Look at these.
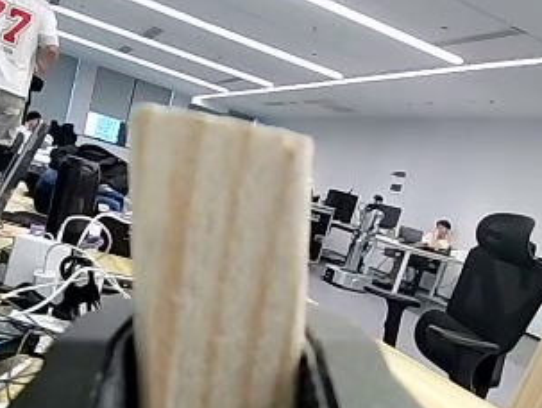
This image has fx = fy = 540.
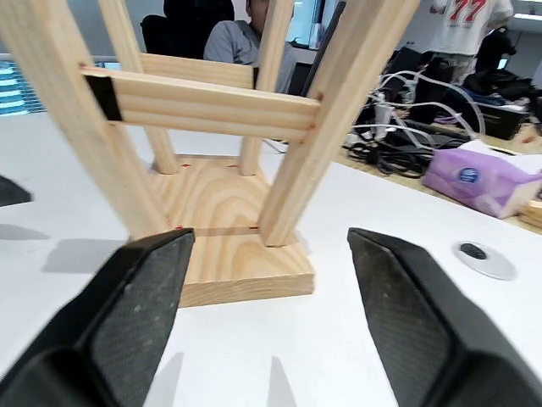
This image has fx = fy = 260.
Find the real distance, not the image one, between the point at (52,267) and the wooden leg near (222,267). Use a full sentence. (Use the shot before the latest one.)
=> distance from the point at (52,267) to the wooden leg near (222,267) is roughly 0.716 m
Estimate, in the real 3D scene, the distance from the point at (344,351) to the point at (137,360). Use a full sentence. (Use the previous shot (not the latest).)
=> The real-world distance between the point at (344,351) and the point at (137,360) is approximately 0.029 m.
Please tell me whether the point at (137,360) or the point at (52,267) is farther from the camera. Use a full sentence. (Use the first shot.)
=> Depth comparison of the point at (137,360) and the point at (52,267): the farther is the point at (52,267).
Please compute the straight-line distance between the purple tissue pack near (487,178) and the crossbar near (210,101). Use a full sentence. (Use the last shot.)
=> The purple tissue pack near (487,178) and the crossbar near (210,101) are 0.412 m apart.
